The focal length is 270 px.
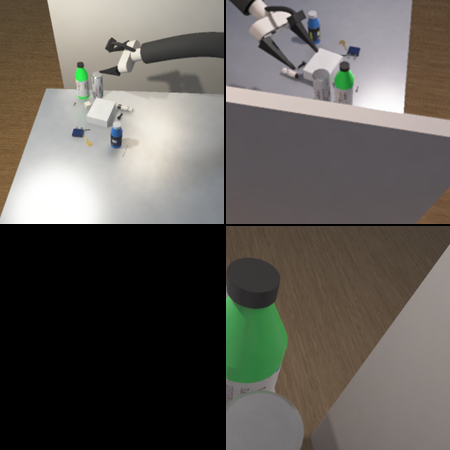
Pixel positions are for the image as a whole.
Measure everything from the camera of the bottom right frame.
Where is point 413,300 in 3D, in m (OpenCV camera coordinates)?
(0.162, -0.079, 0.583)

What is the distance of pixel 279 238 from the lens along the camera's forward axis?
214.5 cm

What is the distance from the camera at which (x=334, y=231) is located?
2491mm

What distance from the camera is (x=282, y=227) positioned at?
7.382ft

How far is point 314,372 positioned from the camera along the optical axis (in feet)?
4.800

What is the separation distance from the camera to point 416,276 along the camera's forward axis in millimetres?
2461

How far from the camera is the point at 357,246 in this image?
2465mm

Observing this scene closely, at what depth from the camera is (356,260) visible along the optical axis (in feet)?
7.554

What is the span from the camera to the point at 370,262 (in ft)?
7.754

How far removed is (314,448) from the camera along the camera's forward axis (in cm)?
118.2

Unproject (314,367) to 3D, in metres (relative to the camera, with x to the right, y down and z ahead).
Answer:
(-0.129, 0.166, 1.481)

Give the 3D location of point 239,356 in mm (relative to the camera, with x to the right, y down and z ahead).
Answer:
(-64, 12, 173)
